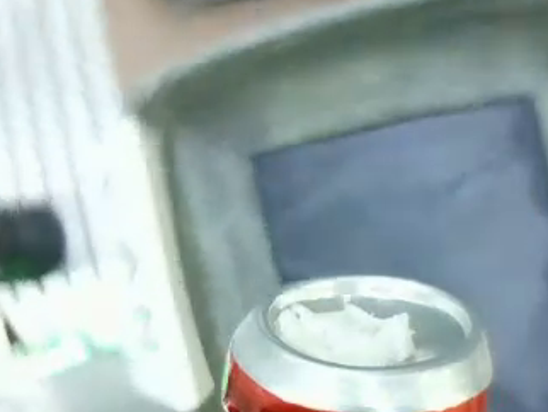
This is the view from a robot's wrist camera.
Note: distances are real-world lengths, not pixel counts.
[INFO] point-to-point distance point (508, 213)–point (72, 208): 37 centimetres
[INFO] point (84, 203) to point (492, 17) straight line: 38 centimetres
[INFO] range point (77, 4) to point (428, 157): 37 centimetres
